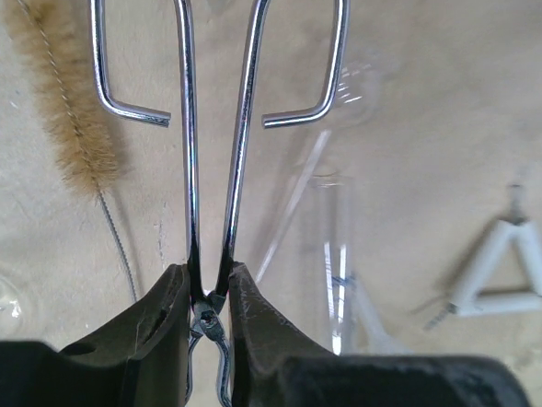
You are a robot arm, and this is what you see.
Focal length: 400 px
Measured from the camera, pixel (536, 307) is 26.3 centimetres away.
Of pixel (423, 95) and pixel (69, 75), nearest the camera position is pixel (69, 75).
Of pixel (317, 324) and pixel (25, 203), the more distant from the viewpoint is pixel (317, 324).
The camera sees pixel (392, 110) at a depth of 20.7 centimetres.
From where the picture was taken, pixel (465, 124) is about 21.9 centimetres away.
